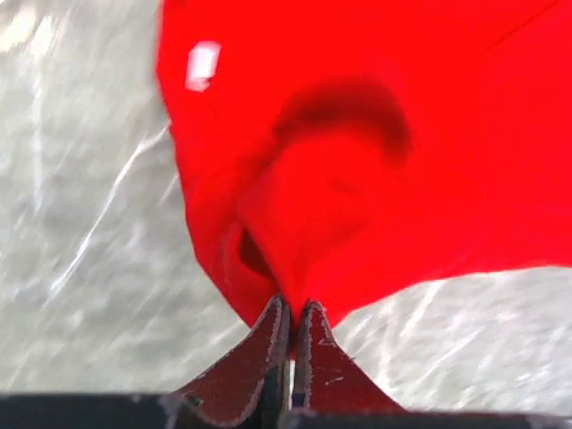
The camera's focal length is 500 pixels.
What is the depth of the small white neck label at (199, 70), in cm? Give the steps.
Real size ≈ 3.0 cm
Endpoints: (195, 90), (207, 41)
Size in pixels = √((207 - 195)² + (90 - 41)²) = 50 px
Depth = focal length × real size / size in pixels = 500 × 3.0 / 50 = 30.0 cm
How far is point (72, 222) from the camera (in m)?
0.305
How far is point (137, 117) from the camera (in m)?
0.309
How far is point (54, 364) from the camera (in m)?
0.321
